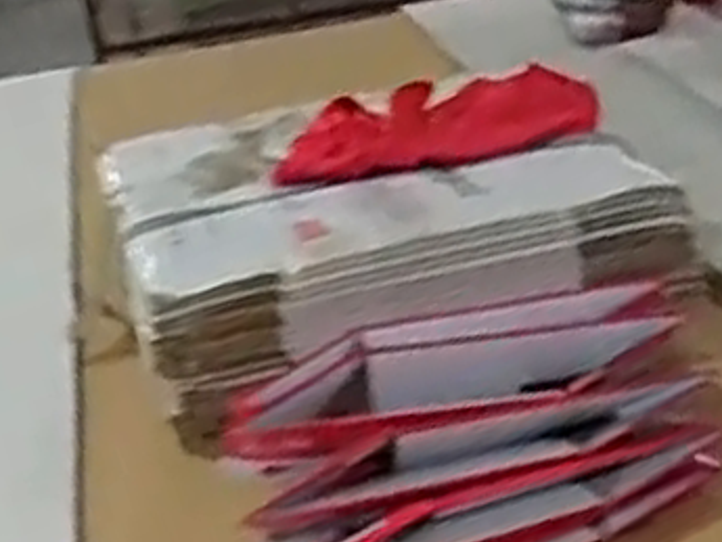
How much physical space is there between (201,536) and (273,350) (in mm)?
168

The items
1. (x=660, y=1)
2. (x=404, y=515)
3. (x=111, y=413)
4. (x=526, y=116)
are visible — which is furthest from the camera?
(x=660, y=1)

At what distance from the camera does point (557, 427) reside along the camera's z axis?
3.505ft

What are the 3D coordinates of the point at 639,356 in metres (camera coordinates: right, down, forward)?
(0.200, 0.062, 1.072)

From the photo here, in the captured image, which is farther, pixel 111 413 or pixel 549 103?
pixel 549 103

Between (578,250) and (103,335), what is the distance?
1.602 ft

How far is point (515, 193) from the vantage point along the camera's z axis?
1333 millimetres

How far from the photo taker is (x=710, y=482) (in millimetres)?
1094

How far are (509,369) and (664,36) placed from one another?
1.329 meters

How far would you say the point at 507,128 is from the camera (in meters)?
1.441

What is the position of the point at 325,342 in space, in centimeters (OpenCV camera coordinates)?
(-2.8, 5.6, 118.4)

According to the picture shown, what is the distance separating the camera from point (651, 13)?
228.7cm

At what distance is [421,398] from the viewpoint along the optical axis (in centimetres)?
106.1

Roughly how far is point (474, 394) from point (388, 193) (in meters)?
0.298

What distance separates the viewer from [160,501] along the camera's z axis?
45.80 inches

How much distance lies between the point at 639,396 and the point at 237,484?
324 mm

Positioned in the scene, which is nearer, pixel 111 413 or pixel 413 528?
pixel 413 528

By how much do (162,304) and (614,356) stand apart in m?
0.369

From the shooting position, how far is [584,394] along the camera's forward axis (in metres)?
1.064

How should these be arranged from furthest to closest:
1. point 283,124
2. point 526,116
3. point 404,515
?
point 283,124 → point 526,116 → point 404,515

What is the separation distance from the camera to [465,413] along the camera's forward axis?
3.391 feet

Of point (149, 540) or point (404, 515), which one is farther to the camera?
point (149, 540)

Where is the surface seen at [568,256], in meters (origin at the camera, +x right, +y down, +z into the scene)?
(0.173, -0.012, 1.247)
